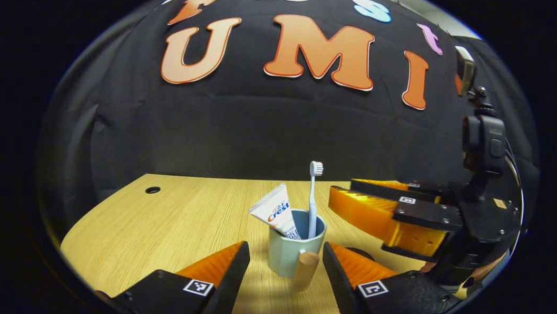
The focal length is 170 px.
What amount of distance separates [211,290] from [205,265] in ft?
0.123

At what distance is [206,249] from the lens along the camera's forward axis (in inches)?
10.15

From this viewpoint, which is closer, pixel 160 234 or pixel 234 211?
pixel 160 234

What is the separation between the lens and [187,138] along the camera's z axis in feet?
1.852

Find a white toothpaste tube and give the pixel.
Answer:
(275, 215)

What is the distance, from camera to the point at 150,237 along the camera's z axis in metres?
0.249

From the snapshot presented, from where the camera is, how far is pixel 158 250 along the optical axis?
21.9 centimetres

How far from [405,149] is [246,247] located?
2.572 ft

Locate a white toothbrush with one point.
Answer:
(311,200)

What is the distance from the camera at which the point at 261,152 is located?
601 millimetres

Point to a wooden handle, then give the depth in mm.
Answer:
(305, 270), 146 mm

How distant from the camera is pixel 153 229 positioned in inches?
11.01

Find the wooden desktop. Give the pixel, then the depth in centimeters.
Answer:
[168, 230], 29.2 centimeters

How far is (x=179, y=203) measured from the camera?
16.32 inches

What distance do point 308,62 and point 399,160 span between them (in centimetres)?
61.2

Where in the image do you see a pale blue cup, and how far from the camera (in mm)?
(284, 253), 184 mm

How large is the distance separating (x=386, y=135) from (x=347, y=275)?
675 mm

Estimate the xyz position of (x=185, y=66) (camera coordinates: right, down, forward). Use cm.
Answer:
(-34.5, -39.0, 46.8)

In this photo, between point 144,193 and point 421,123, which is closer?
point 144,193

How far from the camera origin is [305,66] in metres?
0.503

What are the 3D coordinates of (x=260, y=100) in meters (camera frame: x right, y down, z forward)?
(-0.063, -0.217, 0.538)
